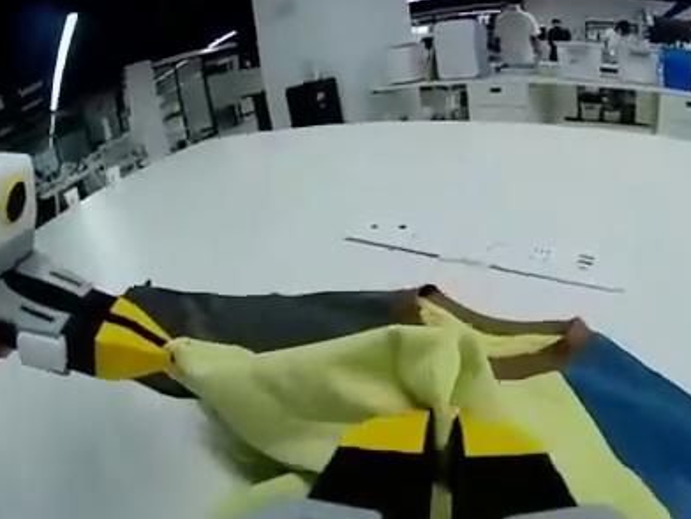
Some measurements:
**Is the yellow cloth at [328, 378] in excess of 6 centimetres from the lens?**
Yes

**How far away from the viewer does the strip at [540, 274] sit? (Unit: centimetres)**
27.8

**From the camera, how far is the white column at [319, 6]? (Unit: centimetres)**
246.3

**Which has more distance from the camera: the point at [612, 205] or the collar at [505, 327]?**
point at [612, 205]

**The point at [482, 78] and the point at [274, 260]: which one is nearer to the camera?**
point at [274, 260]

